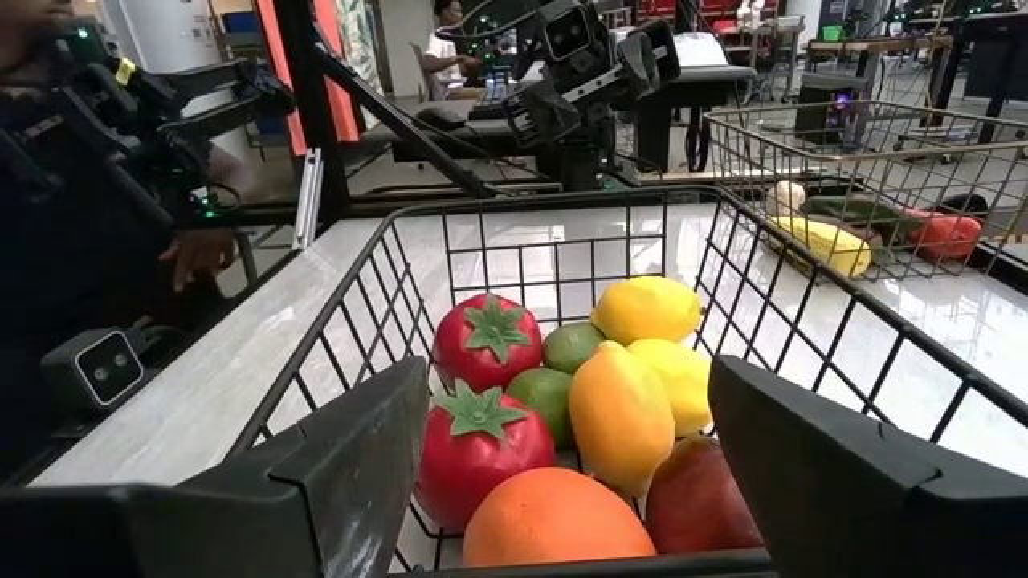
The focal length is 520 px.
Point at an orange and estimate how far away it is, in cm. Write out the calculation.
Location: (551, 519)
Endpoints: (470, 520), (632, 510)
Size in pixels = sqrt((632 - 470)^2 + (520 - 510)^2) = 162 px
Actual size ≈ 6.2 cm
Depth = focal length * actual size / size in pixels = 520 * 6.2 / 162 = 19.9 cm
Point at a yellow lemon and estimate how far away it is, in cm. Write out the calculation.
Location: (648, 307)
Endpoints: (593, 313), (698, 306)
Size in pixels = sqrt((698 - 593)^2 + (313 - 306)^2) = 105 px
Actual size ≈ 7.0 cm
Depth = focal length * actual size / size in pixels = 520 * 7.0 / 105 = 34.7 cm
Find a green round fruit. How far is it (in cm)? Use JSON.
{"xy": [540, 386], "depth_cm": 30.1}
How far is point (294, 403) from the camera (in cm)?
37.3
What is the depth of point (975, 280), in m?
0.463
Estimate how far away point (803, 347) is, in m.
0.392
